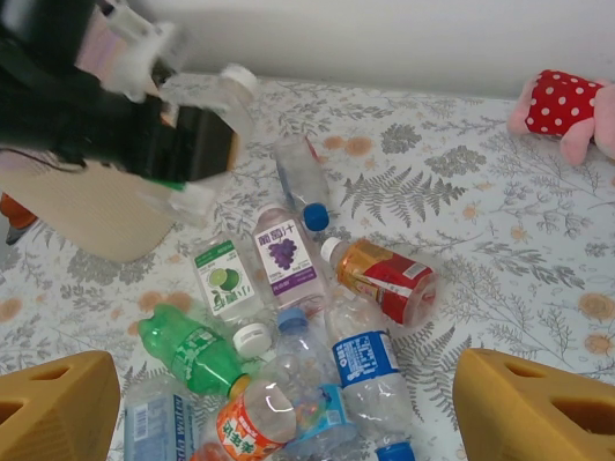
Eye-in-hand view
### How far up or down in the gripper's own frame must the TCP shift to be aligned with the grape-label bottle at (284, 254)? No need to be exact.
down 8 inches

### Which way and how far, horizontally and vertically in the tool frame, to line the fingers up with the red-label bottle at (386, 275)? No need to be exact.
right 4 inches, then down 7 inches

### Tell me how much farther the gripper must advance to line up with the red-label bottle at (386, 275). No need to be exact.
12 inches

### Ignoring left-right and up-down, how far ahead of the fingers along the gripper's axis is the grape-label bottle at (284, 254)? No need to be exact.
15 inches

